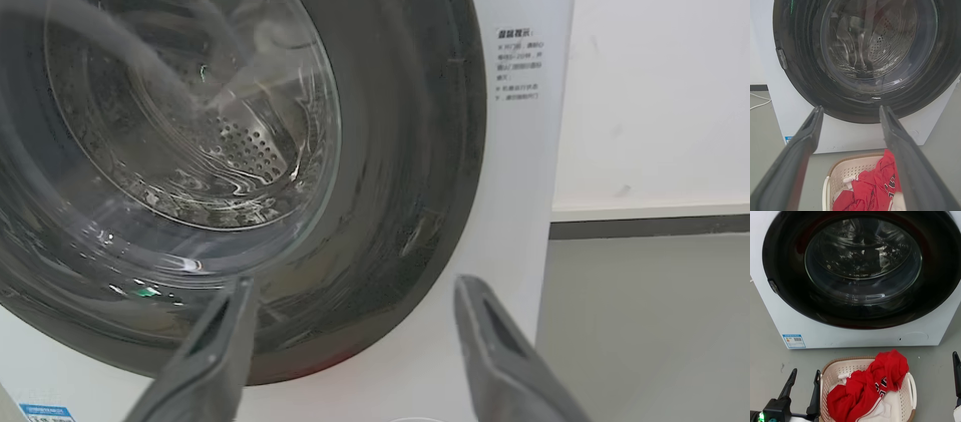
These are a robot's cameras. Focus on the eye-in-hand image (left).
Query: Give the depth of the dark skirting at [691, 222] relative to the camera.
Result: 95.5 centimeters.
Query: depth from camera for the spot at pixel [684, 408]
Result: 64.5 centimeters.
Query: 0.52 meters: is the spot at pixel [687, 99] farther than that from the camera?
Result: Yep.
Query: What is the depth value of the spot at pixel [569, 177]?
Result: 93.2 centimeters.
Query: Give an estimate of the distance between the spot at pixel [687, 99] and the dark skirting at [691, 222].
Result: 24.7 centimeters.
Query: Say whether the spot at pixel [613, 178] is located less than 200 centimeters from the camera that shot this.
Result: Yep.
